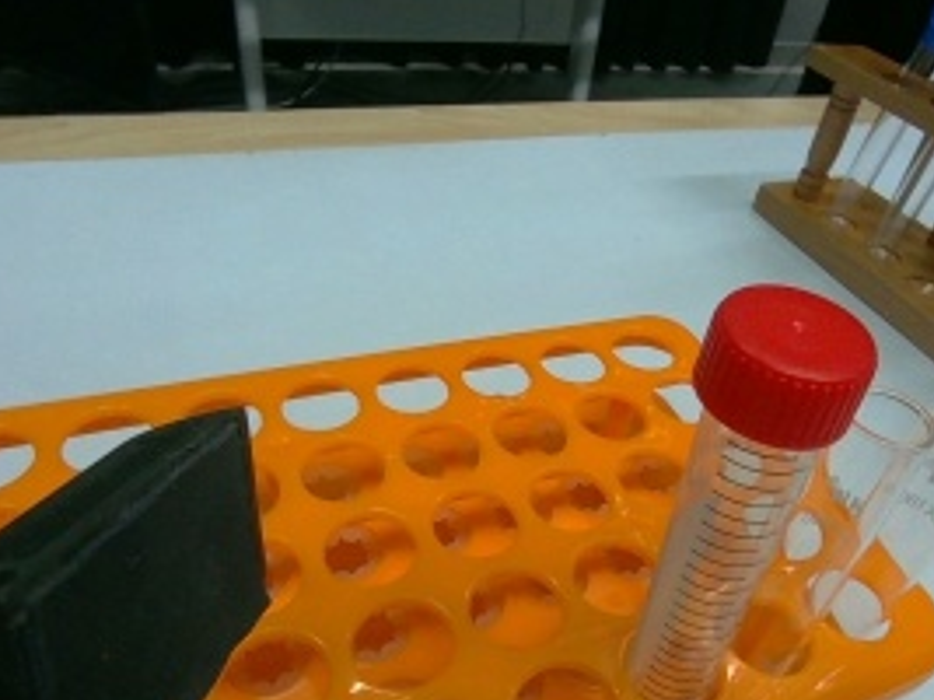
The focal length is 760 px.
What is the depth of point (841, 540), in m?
0.128
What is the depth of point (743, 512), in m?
0.102
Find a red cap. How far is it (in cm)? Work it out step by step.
Pixel: (788, 355)
Opposite edges: (710, 330), (857, 403)
Apparent size = √((857 − 710)² + (403 − 330)²) = 164 px
True size ≈ 1.9 cm
Depth = focal length × true size ÷ apparent size = 760 × 1.9 ÷ 164 = 8.8 cm
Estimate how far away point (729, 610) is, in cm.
11.8
